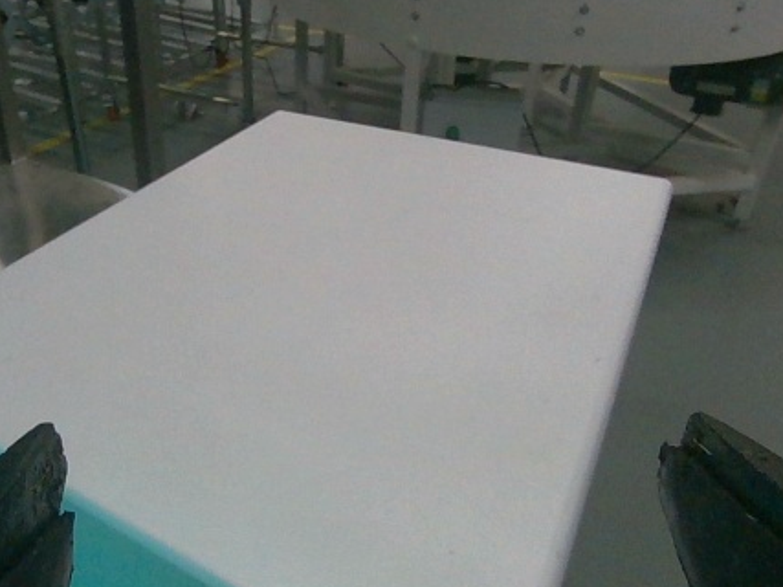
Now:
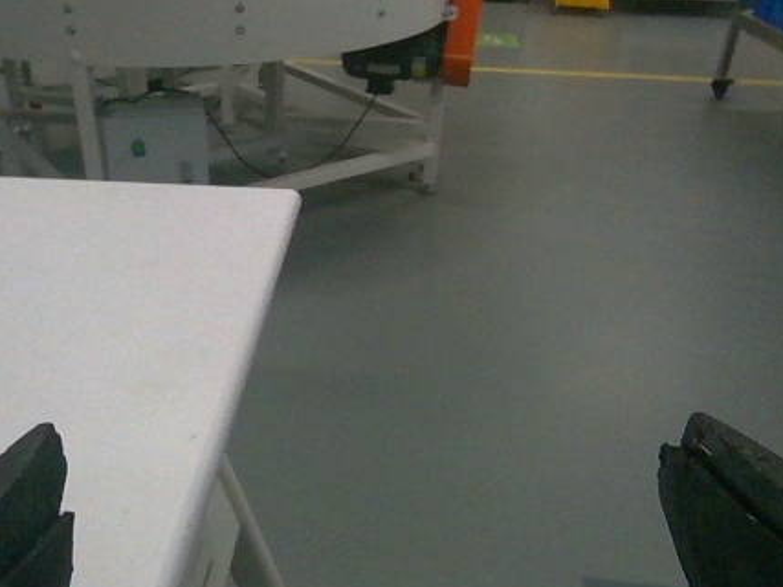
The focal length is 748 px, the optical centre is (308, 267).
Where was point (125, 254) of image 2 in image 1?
[510, 208]
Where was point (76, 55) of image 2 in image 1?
[414, 40]
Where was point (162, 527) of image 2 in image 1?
[580, 424]
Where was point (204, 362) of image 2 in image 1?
[598, 307]
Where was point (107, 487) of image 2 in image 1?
[525, 384]
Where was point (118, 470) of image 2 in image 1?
[532, 374]
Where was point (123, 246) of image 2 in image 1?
[507, 202]
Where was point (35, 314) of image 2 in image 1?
[438, 242]
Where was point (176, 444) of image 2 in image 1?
[582, 366]
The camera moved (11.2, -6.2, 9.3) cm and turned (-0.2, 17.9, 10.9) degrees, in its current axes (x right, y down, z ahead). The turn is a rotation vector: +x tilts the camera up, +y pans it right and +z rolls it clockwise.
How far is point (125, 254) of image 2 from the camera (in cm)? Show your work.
Match in image 1: (510, 208)
Lens distortion: small
Without the rotation = (510, 208) rotated by (0.2, -17.9, -10.9) degrees = (259, 193)
Shift in x = 259 − 125 = 134 px
Pixels from centre = 259 − 308 = -49 px
Depth = (focal length × move right − pixels from centre × move ahead) ÷ shift = (748 × 11.2 − (-49) × 9.3) ÷ 134 = (8377.6 − (-455.7)) ÷ 134 = 8833.3 ÷ 134 = 65.9 cm
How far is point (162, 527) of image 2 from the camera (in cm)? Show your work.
Match in image 1: (580, 424)
Lens distortion: small
Without the rotation = (580, 424) rotated by (0.2, -17.9, -10.9) degrees = (359, 382)
Shift in x = 359 − 162 = 197 px
Pixels from centre = 359 − 308 = 51 px
Depth = (focal length × move right − pixels from centre × move ahead) ÷ shift = (748 × 11.2 − 51 × 9.3) ÷ 197 = (8377.6 − 474.3) ÷ 197 = 7903.3 ÷ 197 = 40.1 cm
